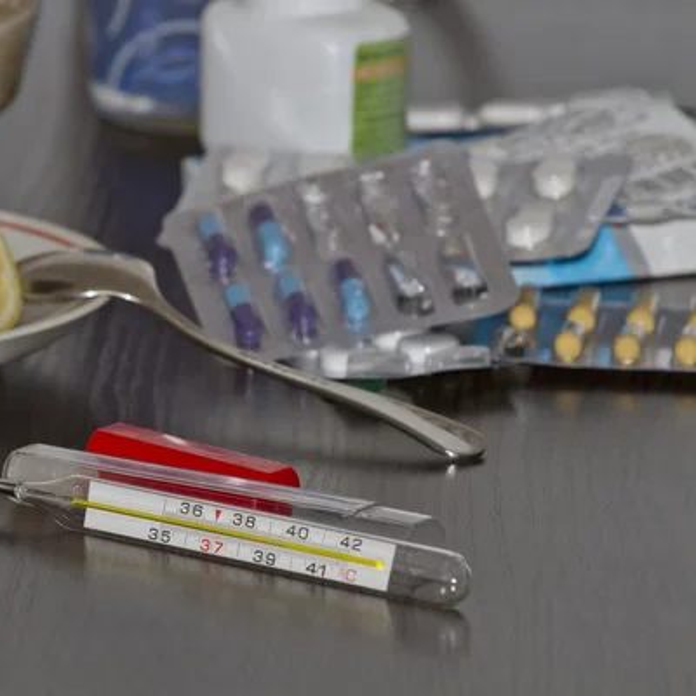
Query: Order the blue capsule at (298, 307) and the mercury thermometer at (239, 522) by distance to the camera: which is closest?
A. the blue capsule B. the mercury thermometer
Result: B
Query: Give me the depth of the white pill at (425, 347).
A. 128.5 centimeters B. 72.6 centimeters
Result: B
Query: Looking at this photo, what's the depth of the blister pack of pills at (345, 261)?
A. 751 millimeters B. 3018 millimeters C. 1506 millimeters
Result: A
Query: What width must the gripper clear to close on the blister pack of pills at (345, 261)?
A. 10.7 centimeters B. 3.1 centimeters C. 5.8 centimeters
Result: C
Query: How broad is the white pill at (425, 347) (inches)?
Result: 0.3 inches.
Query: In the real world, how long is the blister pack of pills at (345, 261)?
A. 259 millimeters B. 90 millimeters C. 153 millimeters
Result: B
